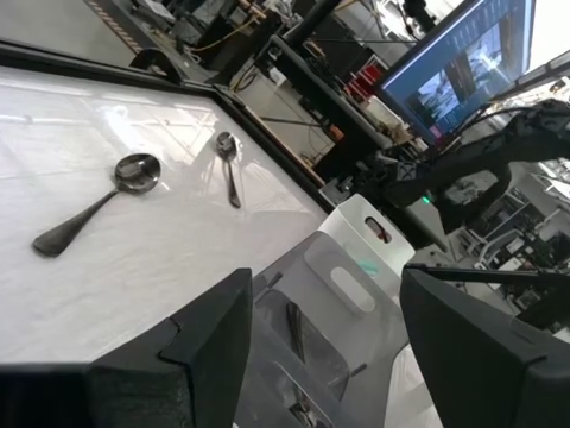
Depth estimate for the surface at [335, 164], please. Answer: 120.3 centimeters
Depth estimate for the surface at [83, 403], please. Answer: 3.6 centimeters
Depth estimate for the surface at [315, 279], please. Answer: 43.1 centimeters
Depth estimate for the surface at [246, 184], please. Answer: 57.1 centimeters
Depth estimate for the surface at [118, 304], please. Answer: 26.8 centimeters
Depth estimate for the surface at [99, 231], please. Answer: 30.5 centimeters
